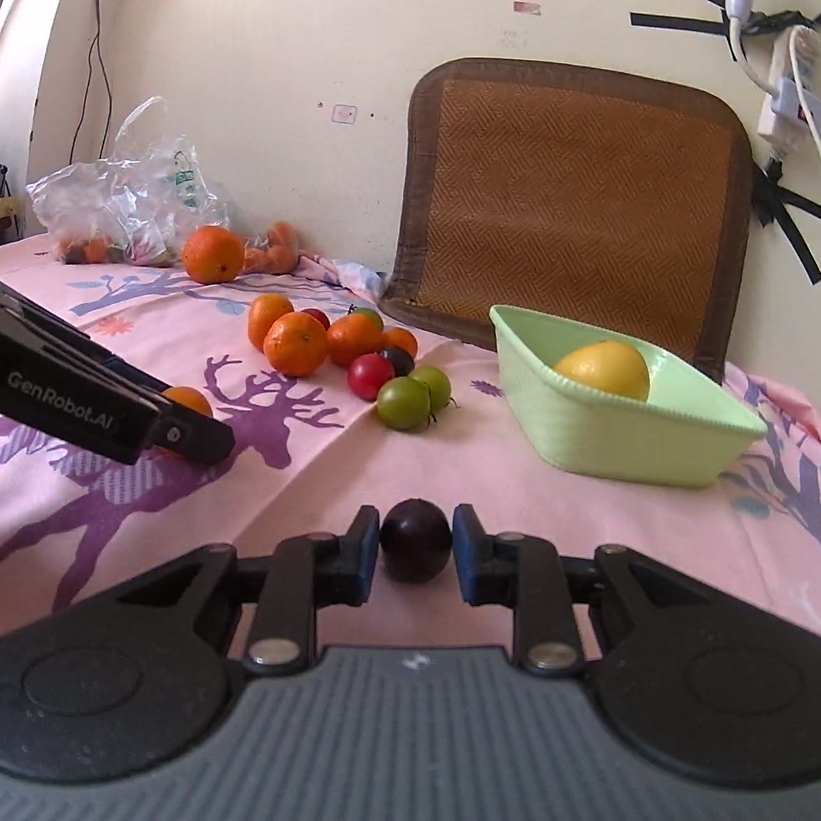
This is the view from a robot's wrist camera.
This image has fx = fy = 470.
The big orange near [295, 340] is roughly 3.8 cm across.
Measured from the camera, the pink tree-and-deer printed cloth is 13.4 cm away.
Looking through the camera, the big orange near [295, 340] is about 27.0 cm away.
